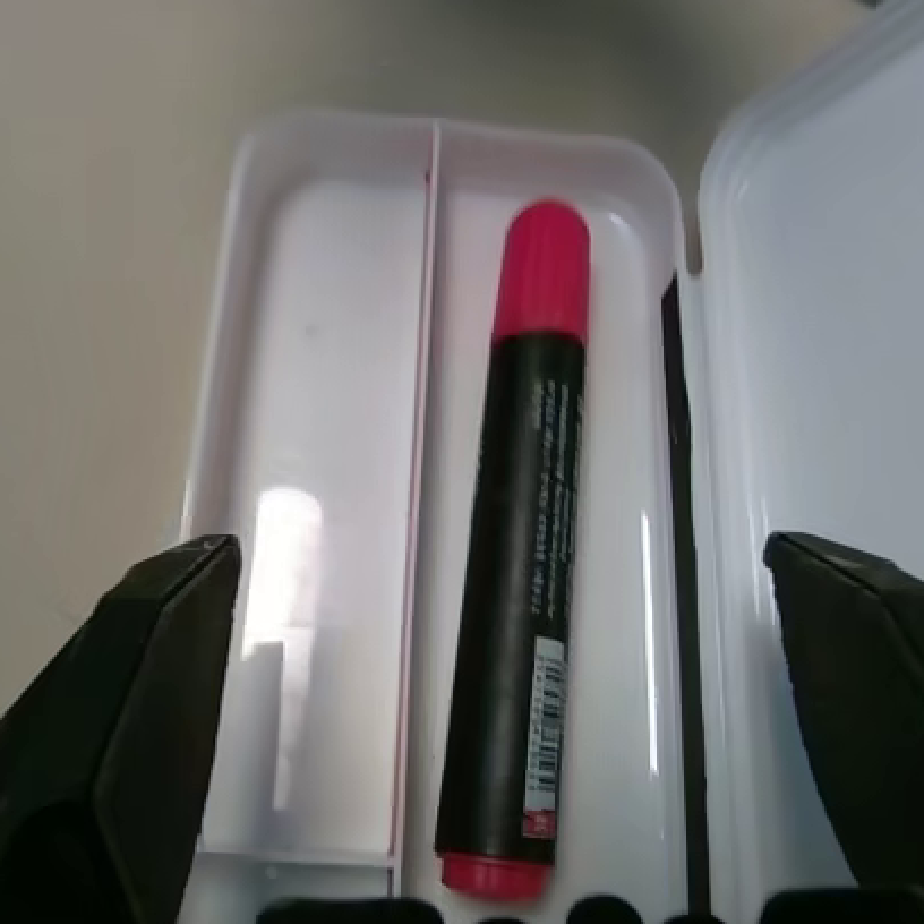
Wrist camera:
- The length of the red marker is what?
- Somewhere around 12.5 cm.
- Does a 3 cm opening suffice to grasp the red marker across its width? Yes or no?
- Yes.
